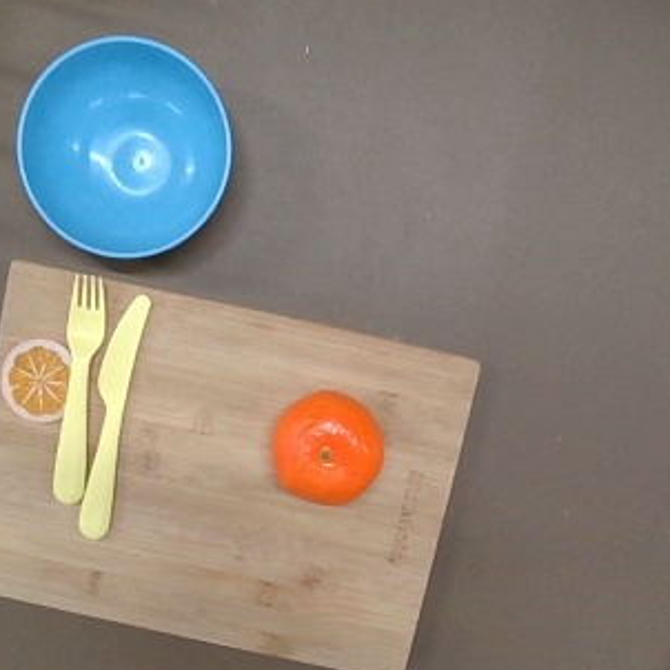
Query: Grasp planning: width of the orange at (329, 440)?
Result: Best guess: 6.9 centimeters.
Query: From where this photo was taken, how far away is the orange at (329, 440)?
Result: I'd estimate 54.3 centimeters.
